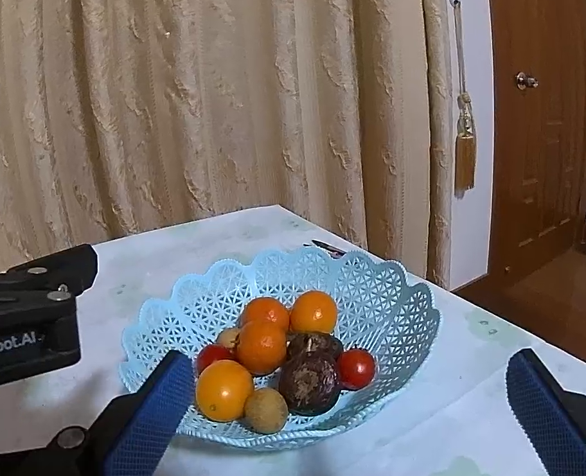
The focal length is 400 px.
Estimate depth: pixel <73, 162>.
Maybe 0.739 m.
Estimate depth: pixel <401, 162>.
Maybe 0.953 m.
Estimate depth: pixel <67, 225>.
Maybe 0.673 m.
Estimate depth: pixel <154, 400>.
Maybe 0.087 m.
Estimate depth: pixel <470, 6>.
Maybe 1.109 m.
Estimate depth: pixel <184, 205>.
Maybe 0.811 m.
